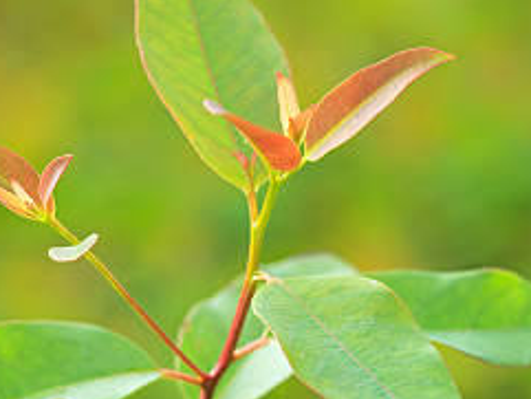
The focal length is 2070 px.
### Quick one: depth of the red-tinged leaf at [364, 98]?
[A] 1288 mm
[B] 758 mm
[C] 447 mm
C

